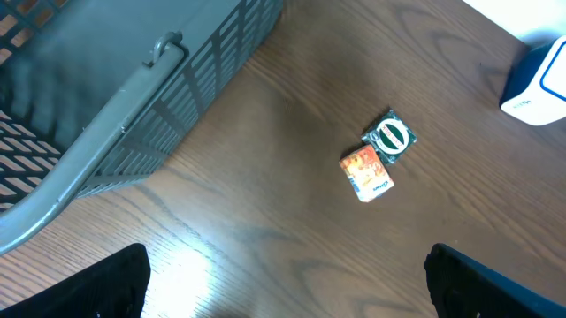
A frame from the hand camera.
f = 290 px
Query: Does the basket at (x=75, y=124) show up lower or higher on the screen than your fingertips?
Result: higher
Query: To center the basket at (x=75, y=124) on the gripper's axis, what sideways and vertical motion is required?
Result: left: 0.298 m, down: 0.062 m
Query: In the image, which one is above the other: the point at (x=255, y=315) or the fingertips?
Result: the fingertips
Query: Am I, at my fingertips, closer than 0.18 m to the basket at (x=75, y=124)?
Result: no
